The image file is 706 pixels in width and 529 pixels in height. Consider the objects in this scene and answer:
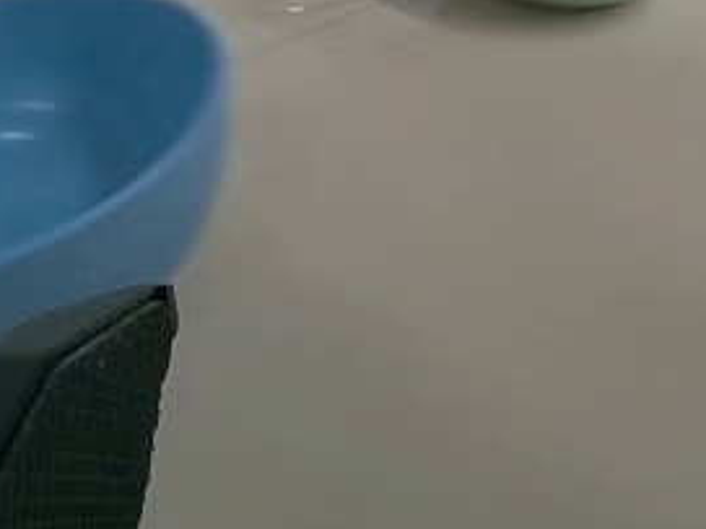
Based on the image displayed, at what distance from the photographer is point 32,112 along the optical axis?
304mm

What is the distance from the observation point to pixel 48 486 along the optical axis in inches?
2.90

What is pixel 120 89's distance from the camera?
0.295 metres

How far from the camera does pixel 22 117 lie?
0.995 ft

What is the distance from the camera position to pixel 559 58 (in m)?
0.387

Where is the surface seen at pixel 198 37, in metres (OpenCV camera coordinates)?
(-0.041, -0.061, 0.275)

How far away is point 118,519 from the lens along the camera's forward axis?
0.289 feet

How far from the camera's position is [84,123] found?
30.1 centimetres

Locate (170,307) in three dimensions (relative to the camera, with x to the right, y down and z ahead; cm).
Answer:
(-1.8, 0.4, 10.5)

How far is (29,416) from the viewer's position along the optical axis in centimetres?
7.1

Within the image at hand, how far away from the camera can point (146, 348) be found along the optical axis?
0.319ft

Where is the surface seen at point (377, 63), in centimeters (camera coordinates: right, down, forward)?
(0.9, -7.5, 37.7)
